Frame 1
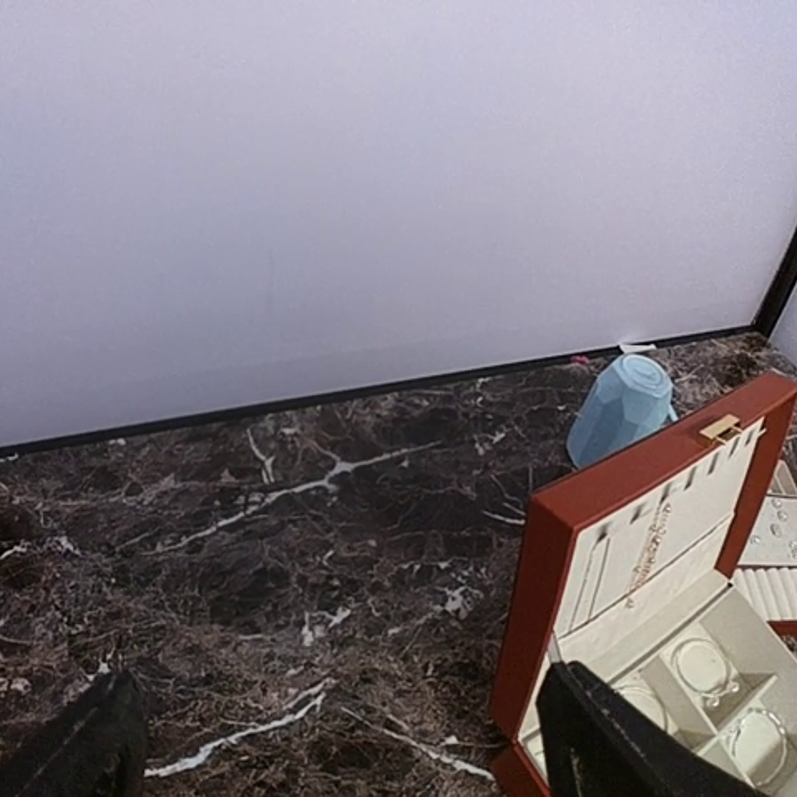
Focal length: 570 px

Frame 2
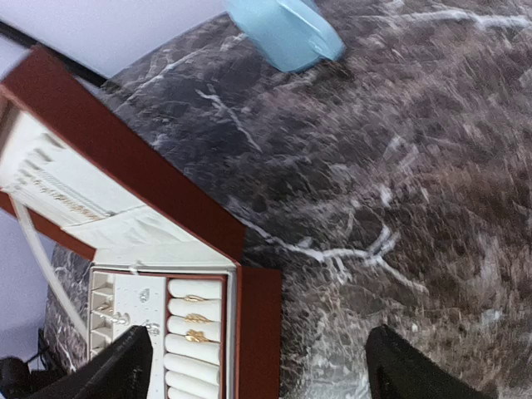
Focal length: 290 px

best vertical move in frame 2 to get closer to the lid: up
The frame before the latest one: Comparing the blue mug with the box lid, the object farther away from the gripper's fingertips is the blue mug.
